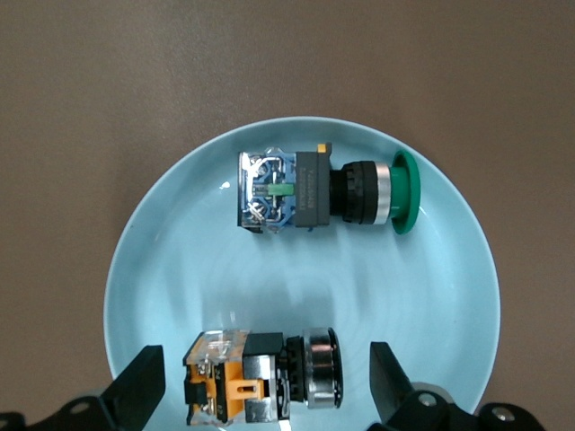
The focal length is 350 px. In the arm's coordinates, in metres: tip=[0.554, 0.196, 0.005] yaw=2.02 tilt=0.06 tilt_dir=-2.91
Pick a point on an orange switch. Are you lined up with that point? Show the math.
Orange switch: at (260, 377)
Going straight down, the gripper lands at: (268, 350)
Offset right in the image ≈ -0.003 m
Offset up in the image ≈ -0.002 m
Image right, in the arm's axes = (cos(yaw), sin(yaw)) = (cos(2.02), sin(2.02)) = (-0.434, 0.901)
Image up, in the arm's axes = (-sin(yaw), cos(yaw)) = (-0.901, -0.434)
Move = offset right · image right + offset up · image up = -0.003 · (-0.434, 0.901) + (-0.002) · (-0.901, -0.434) = (0.003, -0.002) m
Target = tip + move = (0.554, 0.196) + (0.003, -0.002) = (0.557, 0.194) m
Length of the move = √(0.003² + (-0.002)²) = 0.004 m
Lined up (within 0.02 m)? 0.004 < 0.02, so yes
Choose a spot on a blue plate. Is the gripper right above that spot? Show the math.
Blue plate: at (180, 259)
Going straight down, the gripper lands at: (268, 350)
Offset right in the image ≈ -0.045 m
Offset up in the image ≈ 0.042 m
Image right, in the arm's axes = (cos(yaw), sin(yaw)) = (cos(2.02), sin(2.02)) = (-0.434, 0.901)
Image up, in the arm's axes = (-sin(yaw), cos(yaw)) = (-0.901, -0.434)
Move = offset right · image right + offset up · image up = -0.045 · (-0.434, 0.901) + 0.042 · (-0.901, -0.434) = (-0.018, -0.059) m
Target = tip + move = (0.554, 0.196) + (-0.018, -0.059) = (0.536, 0.137) m
Length of the move = √((-0.018)² + (-0.059)²) = 0.062 m
Lined up (within 0.02 m)? 0.062 ≥ 0.02, so no
